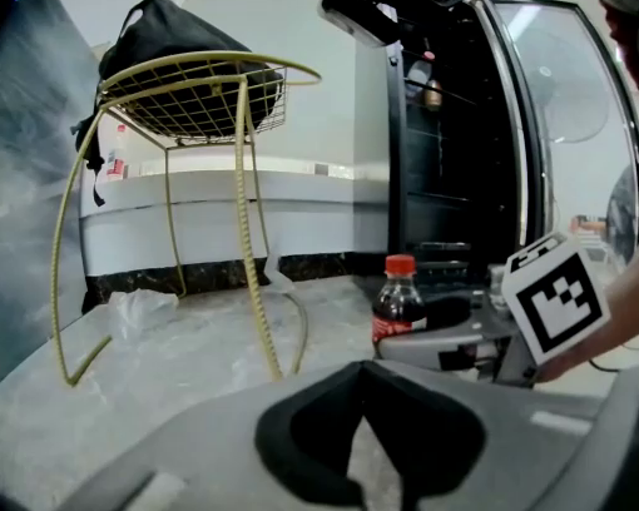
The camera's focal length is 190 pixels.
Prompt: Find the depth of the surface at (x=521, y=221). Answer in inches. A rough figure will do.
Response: 13 in.

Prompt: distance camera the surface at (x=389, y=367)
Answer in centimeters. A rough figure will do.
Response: 8 cm.

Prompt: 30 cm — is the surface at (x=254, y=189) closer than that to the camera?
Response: No.

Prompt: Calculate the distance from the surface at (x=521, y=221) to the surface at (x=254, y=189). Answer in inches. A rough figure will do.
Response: 31 in.

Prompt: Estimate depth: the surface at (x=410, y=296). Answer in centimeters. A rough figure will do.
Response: 17 cm.

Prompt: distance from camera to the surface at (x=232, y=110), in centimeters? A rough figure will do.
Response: 33 cm.

